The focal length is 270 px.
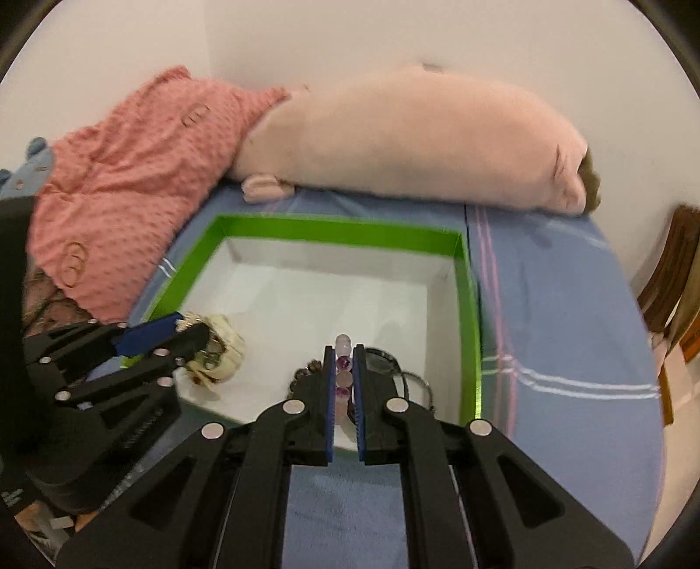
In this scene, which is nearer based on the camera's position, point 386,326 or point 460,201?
point 386,326

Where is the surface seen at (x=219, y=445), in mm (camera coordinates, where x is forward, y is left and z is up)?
(58, 34, -43)

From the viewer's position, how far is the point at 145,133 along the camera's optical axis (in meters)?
0.326

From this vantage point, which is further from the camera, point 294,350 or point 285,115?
point 285,115

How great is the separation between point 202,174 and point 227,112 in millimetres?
135

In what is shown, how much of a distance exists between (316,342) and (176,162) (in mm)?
372

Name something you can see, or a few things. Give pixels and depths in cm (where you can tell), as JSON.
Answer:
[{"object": "pink bead bracelet", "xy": [344, 342]}, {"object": "box", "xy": [470, 307], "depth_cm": 19.3}]

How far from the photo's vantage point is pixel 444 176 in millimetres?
344

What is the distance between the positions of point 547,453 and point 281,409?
25.2 centimetres

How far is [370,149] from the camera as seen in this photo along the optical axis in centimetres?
34.8

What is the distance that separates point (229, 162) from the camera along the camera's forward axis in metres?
0.420

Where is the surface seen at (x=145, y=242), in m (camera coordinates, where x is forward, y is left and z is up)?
(0.305, 0.288, 0.062)

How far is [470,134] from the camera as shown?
0.995 feet

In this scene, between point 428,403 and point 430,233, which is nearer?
point 428,403

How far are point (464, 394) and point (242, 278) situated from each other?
0.276 metres

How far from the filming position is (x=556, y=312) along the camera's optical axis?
259mm

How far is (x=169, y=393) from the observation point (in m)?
0.086

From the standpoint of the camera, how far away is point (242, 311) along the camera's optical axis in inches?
11.27
